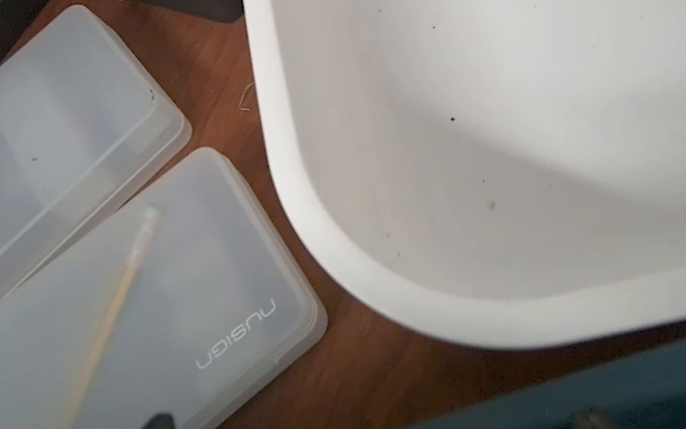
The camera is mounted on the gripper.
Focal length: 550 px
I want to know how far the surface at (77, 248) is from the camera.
around 192 millimetres
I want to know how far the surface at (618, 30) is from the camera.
around 172 millimetres
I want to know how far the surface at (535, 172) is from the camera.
around 168 millimetres
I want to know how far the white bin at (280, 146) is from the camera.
around 127 millimetres
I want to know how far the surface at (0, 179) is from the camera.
around 209 millimetres
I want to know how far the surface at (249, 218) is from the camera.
around 178 millimetres
